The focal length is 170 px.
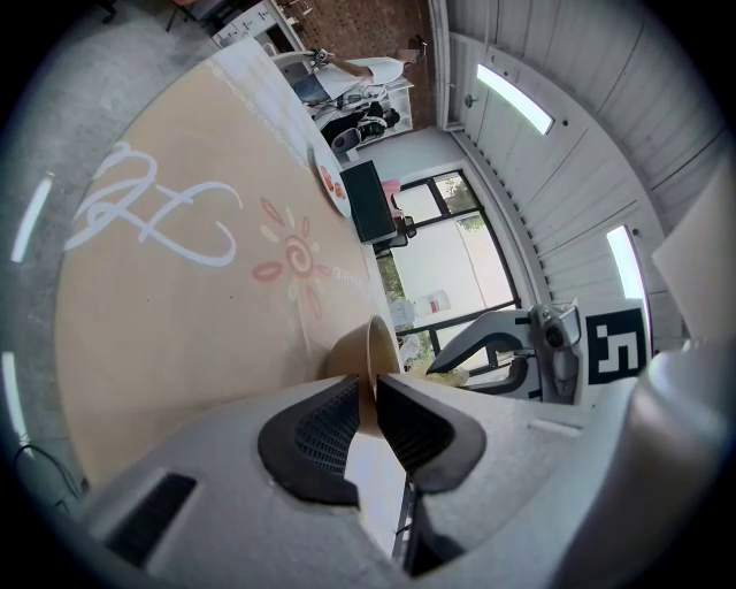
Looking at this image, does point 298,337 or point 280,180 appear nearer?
point 298,337

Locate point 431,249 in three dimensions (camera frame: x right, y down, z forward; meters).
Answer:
(1.075, -0.716, 2.807)

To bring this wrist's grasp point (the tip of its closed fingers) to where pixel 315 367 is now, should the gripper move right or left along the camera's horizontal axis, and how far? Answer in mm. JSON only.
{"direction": "left", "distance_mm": 50}

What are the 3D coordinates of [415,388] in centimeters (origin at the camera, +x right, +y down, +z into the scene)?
(2.5, 5.1, 8.3)

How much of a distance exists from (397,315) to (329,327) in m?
2.25

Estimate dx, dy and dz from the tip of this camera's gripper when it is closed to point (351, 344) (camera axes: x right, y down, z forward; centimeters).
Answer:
(-2.1, -1.3, 1.8)

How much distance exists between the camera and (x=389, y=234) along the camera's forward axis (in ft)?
1.40

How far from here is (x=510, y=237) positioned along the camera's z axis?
89.51 inches

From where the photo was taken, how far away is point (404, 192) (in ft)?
10.03

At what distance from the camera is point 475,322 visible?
0.506 feet

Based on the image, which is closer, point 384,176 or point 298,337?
point 298,337

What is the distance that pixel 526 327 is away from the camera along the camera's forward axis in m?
0.13

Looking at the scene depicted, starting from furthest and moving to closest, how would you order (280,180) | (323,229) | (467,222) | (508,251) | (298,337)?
(467,222) → (508,251) → (323,229) → (280,180) → (298,337)

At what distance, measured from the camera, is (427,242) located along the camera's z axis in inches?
111.71

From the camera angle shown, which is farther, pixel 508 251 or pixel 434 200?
pixel 434 200

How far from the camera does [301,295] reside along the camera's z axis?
14.1 centimetres

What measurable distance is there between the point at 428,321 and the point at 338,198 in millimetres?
2699

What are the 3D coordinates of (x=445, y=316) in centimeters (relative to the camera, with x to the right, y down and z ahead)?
(125.1, 42.0, 266.3)

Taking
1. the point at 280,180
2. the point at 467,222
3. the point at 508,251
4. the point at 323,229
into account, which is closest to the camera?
the point at 280,180

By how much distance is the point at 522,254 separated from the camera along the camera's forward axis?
2132mm

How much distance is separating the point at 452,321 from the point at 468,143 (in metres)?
3.38

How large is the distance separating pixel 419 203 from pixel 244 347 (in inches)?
137.31

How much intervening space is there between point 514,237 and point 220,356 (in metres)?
3.31

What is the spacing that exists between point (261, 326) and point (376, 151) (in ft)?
13.27

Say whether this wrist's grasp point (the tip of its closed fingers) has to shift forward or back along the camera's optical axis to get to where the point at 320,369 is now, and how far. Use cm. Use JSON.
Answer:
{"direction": "forward", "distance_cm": 2.4}

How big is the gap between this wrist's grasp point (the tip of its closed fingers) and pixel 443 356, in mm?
81

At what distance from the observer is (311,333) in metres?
0.14
